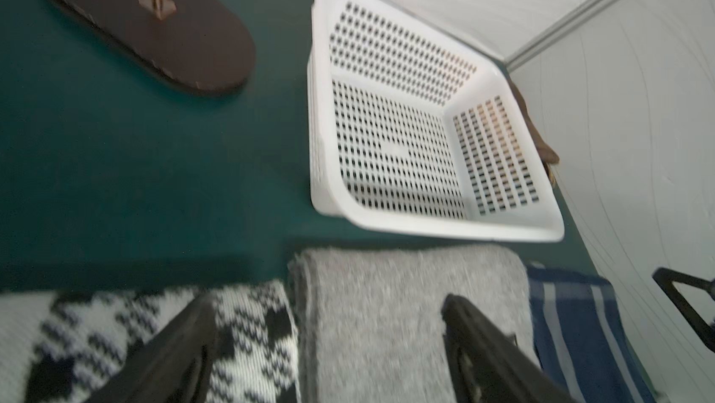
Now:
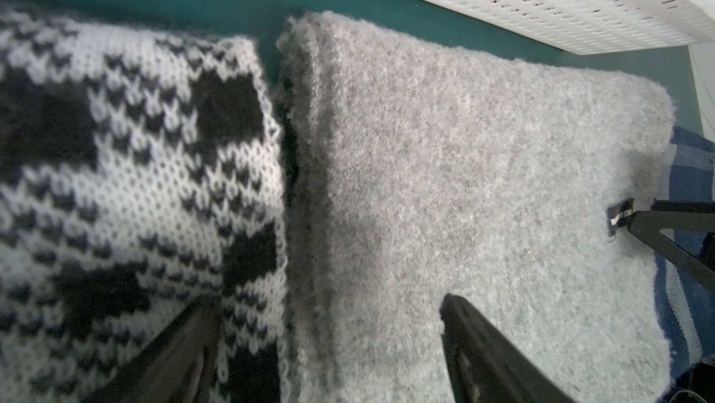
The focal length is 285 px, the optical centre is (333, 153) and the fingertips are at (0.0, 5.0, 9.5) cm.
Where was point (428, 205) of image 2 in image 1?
[371, 357]
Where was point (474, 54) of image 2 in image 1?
[392, 256]
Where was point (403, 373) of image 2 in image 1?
out of view
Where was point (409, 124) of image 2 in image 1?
[357, 310]
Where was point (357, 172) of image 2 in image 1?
[331, 342]
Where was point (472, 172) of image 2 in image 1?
[395, 332]
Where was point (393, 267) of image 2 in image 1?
[354, 400]
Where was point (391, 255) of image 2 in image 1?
[352, 392]
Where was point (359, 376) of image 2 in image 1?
out of view
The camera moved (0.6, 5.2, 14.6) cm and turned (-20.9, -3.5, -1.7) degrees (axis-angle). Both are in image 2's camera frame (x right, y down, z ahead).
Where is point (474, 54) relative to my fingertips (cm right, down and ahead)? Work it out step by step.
Same point in image 1: (392, 256)
Lens distortion: small, but non-square pixels can throw off triangulation
Depth ~ 15.5 cm
Right of the camera ~ 7.7 cm
Down from the camera ~ -5.1 cm
Offset = (right, down, depth) - fingertips = (7.7, -5.1, 15.5) - (0.0, 5.0, 9.5) = (7.7, -10.1, 6.0) cm
Between the fingers? no
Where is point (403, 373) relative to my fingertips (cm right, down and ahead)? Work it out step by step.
Same point in image 1: out of view, so can't triangulate
Depth ~ 14.0 cm
Right of the camera ~ 3.5 cm
Down from the camera ~ 10.1 cm
Offset = (right, down, depth) - fingertips = (3.5, 10.1, 14.0) - (0.0, 5.0, 9.5) = (3.5, 5.1, 4.5) cm
Between the fingers? no
